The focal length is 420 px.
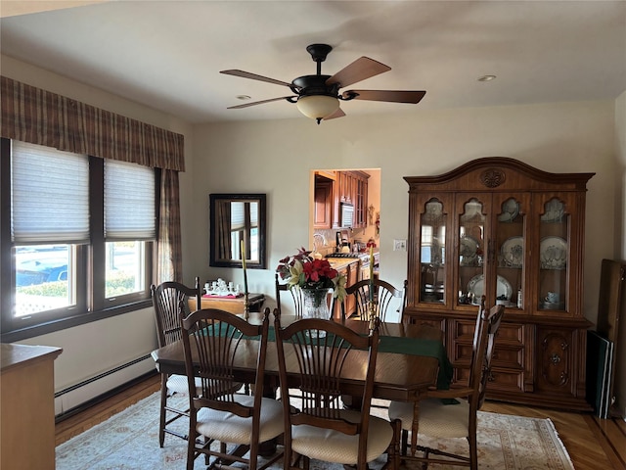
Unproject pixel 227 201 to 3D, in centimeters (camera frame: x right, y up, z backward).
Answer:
(-98, 39, -483)

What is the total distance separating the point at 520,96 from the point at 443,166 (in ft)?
2.94

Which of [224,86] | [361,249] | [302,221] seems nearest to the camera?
[224,86]

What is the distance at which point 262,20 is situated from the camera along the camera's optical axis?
7.61ft

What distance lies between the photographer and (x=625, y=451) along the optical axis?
2887 millimetres

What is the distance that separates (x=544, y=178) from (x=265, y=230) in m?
2.79

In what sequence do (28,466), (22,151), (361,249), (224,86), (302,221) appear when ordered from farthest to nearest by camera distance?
(361,249)
(302,221)
(224,86)
(22,151)
(28,466)

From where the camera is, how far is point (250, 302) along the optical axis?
4.34m

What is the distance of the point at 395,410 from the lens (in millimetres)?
2375

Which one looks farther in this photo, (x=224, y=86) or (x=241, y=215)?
(x=241, y=215)

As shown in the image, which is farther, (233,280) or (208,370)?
(233,280)

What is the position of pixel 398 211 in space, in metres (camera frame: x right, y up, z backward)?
(0.88, 0.24, -4.32)

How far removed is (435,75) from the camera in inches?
126

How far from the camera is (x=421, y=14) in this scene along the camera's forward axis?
222cm

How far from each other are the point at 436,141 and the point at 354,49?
1790 millimetres

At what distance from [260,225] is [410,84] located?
7.24 feet

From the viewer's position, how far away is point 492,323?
2.27 meters

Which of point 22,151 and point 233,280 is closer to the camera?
point 22,151

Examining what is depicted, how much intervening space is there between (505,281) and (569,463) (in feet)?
4.94

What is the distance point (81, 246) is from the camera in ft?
11.6

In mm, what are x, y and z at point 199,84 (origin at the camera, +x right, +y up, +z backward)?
(-939, 1237, -3463)

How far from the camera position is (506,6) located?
2143 millimetres

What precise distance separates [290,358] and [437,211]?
2244 mm
